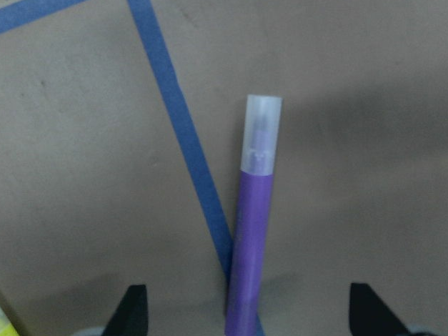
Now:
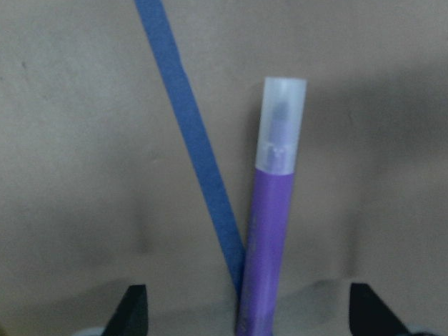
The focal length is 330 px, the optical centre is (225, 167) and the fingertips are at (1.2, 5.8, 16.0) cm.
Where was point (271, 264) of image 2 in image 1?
[256, 254]
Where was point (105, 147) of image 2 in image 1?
[112, 153]
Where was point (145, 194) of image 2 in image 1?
[146, 193]
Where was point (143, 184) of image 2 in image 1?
[145, 185]
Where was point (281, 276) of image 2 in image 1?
[264, 264]
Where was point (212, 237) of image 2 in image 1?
[204, 230]
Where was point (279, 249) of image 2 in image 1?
[263, 240]
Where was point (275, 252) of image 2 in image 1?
[259, 242]
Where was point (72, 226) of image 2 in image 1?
[82, 222]
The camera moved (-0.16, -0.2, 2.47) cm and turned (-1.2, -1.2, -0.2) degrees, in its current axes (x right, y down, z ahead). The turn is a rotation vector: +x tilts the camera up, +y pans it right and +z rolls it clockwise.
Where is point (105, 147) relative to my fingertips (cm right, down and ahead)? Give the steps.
Match in image 1: (112, 153)
Lens distortion: small
Without the rotation = (112, 153) rotated by (1.2, 1.2, 0.2) degrees = (120, 146)
Disparity in x = 120 - 105 = 15 px
Pixels from centre = 120 - 225 = -105 px
Depth = (focal length * move right - pixels from centre * move ahead) / disparity = (330 * (-0.16) - (-105) * 2.47) / 15 = (-52.8 - (-259.35)) / 15 = 206.55 / 15 = 13.8 cm
Right of the camera = (x - centre x) * depth / focal length = (105 - 225) * 13.8 / 330 = -5.0 cm
Down from the camera = (y - centre y) * depth / focal length = (147 - 167) * 13.8 / 330 = -0.8 cm
Offset = (right, down, depth) - fingertips = (-5.0, -0.8, 13.8) - (1.2, 5.8, 16.0) = (-6.2, -6.6, -2.2) cm
Between the fingers? no
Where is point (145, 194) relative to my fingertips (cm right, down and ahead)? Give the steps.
Match in image 1: (146, 193)
Lens distortion: small
Without the rotation = (146, 193) rotated by (1.2, 1.2, 0.2) degrees = (153, 186)
Disparity in x = 153 - 145 = 8 px, too small to triangulate
Estimated depth ≈ 14.6 cm
Right of the camera = (x - centre x) * depth / focal length = (145 - 225) * 14.6 / 330 = -3.5 cm
Down from the camera = (y - centre y) * depth / focal length = (194 - 167) * 14.6 / 330 = 1.2 cm
Offset = (right, down, depth) - fingertips = (-3.5, 1.2, 14.6) - (1.2, 5.8, 16.0) = (-4.7, -4.6, -1.4) cm
Between the fingers? no
